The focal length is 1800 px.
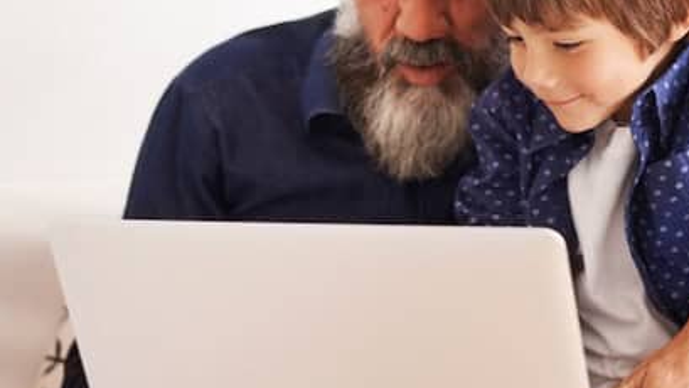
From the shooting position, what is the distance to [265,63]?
2.05 m

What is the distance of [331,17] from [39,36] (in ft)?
1.88

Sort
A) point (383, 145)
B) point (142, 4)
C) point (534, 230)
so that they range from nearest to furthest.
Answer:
point (534, 230)
point (383, 145)
point (142, 4)

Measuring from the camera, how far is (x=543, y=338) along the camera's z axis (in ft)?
4.26

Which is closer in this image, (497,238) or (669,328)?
(497,238)

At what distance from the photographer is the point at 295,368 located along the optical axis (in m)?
1.38

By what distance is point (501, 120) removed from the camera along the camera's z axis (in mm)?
1768

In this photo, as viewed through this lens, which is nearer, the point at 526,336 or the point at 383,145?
the point at 526,336

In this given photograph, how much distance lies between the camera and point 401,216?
196 cm

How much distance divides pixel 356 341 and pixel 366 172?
25.0 inches

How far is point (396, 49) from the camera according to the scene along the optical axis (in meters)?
1.91

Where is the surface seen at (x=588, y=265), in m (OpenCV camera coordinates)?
(0.23, 0.07, 1.67)

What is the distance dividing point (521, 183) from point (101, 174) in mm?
780

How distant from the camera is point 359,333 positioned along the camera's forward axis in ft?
4.41

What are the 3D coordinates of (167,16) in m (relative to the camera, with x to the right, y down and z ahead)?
(-0.25, -0.25, 2.56)

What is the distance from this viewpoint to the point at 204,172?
78.8 inches

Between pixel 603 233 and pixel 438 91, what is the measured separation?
299mm

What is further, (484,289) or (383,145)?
(383,145)

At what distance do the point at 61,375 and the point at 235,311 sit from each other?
0.83m

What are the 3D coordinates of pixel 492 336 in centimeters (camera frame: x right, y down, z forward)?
(11, 10, 131)

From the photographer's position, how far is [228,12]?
258 centimetres

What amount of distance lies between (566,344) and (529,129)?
0.48 metres

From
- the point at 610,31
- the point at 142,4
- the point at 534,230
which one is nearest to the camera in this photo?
the point at 534,230
